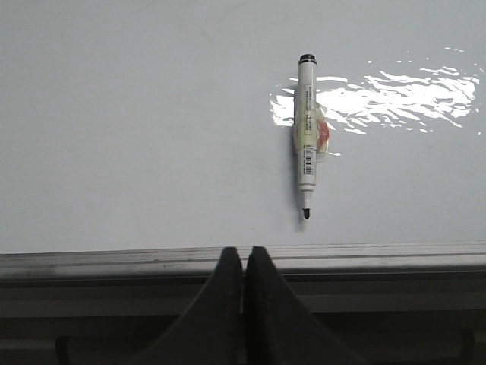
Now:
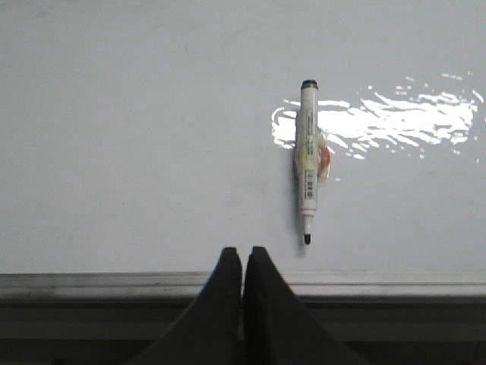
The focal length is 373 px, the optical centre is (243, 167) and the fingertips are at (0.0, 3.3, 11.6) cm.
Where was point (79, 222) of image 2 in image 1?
[76, 201]
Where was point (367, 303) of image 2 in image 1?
[368, 275]
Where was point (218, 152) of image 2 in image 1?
[215, 130]
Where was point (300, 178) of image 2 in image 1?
[299, 154]
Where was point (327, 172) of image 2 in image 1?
[326, 148]
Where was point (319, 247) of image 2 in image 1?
[318, 221]
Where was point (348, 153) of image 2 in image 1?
[347, 129]
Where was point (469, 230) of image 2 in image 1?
[470, 201]
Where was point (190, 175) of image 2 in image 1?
[186, 154]
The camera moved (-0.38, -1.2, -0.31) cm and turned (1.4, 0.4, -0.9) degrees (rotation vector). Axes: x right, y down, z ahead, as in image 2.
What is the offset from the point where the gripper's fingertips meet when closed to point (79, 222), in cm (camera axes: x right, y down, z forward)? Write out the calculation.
Same point in image 1: (76, 201)
Lens distortion: small
Corrected for the turn = (76, 201) rotated by (-1.4, -0.4, 0.9) degrees = (72, 208)
Disparity in y = 208 - 222 = -14 px
Pixels from centre = 208 - 167 = 41 px
Depth = (focal length × move down - pixels from centre × move ahead) / disparity = (373 × (-1.2) - 41 × (-0.31)) / (-14) = (-447.6 - (-12.71)) / (-14) = -434.89 / (-14) = 31.1 cm
Right of the camera ≈ -13.5 cm
Down from the camera ≈ 4.5 cm
Offset = (right, down, depth) - fingertips = (-13.5, 4.5, 31.1) - (0.0, 3.3, 11.6) = (-13.5, 1.2, 19.5) cm
If I closed now, would that point be between the fingertips? no
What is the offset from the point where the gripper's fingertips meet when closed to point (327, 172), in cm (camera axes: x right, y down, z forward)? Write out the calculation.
Same point in image 1: (326, 148)
Lens distortion: small
Corrected for the turn = (326, 148) rotated by (-1.4, -0.4, 0.9) degrees = (323, 158)
Disparity in y = 158 - 172 = -14 px
Pixels from centre = 158 - 167 = -9 px
Depth = (focal length × move down - pixels from centre × move ahead) / disparity = (373 × (-1.2) - (-9) × (-0.31)) / (-14) = (-447.6 - 2.79) / (-14) = -450.39 / (-14) = 32.2 cm
Right of the camera = (x - centre x) × depth / focal length = (327 - 243) × 32.2 / 373 = 7.3 cm
Down from the camera = (y - centre y) × depth / focal length = (172 - 167) × 32.2 / 373 = 0.4 cm
Offset = (right, down, depth) - fingertips = (7.3, 0.4, 32.2) - (0.0, 3.3, 11.6) = (7.3, -2.9, 20.6) cm
If I closed now, would that point be between the fingertips? no
